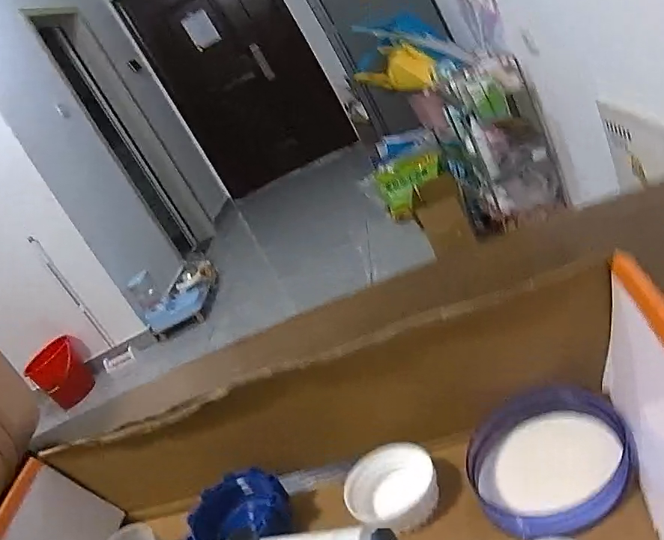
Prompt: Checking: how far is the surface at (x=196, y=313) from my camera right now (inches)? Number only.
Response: 112.2

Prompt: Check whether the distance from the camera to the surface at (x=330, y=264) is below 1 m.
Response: no

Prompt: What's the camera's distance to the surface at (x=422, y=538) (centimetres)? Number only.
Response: 20.7

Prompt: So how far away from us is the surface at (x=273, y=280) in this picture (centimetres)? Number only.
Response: 280.8

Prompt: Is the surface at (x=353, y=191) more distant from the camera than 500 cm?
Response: no

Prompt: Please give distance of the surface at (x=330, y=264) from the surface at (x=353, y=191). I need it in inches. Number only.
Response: 38.4

